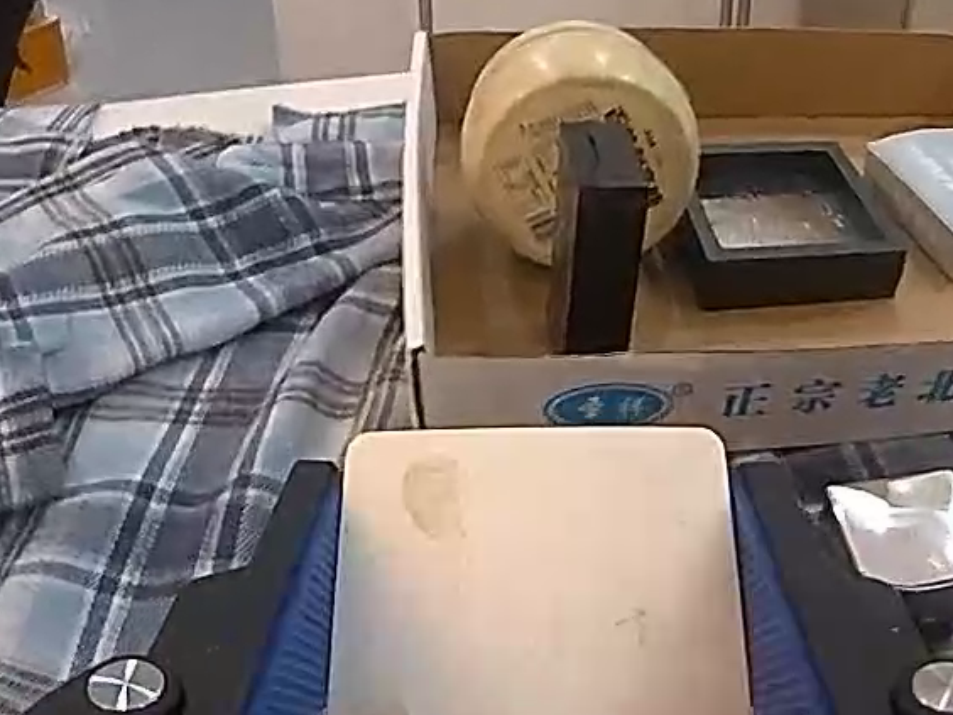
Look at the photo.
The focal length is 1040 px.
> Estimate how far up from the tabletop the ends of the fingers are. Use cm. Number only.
9.6
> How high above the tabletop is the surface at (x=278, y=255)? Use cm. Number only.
0.0
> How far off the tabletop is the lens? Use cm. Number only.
19.7
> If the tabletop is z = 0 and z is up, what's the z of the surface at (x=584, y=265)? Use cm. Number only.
4.2
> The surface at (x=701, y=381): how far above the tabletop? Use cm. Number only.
2.7
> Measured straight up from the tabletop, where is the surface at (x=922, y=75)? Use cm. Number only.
2.0
